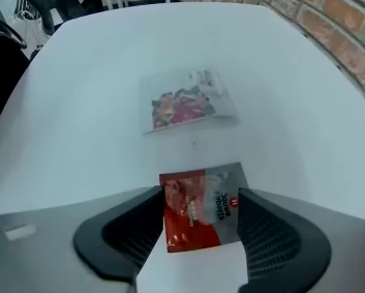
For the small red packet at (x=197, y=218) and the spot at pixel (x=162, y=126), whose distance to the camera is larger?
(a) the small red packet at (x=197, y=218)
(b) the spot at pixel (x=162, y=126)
b
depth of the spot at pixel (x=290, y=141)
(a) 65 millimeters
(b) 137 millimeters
b
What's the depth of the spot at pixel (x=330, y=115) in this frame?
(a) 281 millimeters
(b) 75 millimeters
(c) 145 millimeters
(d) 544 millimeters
c
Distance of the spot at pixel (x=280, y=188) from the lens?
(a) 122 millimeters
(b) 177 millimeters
a
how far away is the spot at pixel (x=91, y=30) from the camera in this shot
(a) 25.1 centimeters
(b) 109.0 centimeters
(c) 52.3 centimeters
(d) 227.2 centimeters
a
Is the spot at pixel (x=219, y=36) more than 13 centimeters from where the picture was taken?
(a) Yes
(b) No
a
